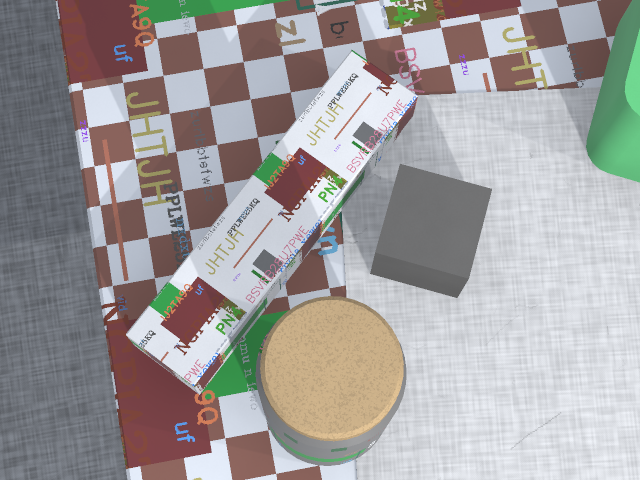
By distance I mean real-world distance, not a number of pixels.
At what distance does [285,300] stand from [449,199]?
106 mm

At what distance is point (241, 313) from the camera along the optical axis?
0.62 m

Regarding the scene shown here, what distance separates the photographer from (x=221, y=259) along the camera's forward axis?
63.2 cm

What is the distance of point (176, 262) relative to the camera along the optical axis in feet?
2.20

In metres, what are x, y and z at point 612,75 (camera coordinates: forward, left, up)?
(0.661, -0.157, 0.088)

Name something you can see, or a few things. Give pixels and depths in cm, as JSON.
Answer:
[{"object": "box", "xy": [273, 222], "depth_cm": 63.7}, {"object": "cube", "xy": [431, 231], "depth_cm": 62.4}]

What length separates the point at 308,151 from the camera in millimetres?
647

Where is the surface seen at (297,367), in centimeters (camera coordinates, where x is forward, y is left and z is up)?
(52.1, 0.9, -5.4)

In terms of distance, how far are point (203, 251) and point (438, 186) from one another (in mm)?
125

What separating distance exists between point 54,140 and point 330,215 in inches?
39.99

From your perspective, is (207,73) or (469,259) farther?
(207,73)

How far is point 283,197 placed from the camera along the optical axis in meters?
0.64

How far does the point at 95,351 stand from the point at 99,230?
0.89 metres

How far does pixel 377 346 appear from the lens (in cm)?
52.3

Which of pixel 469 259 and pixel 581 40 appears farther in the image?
pixel 581 40

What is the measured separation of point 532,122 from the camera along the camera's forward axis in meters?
0.69

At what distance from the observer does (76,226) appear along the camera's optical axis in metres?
1.57
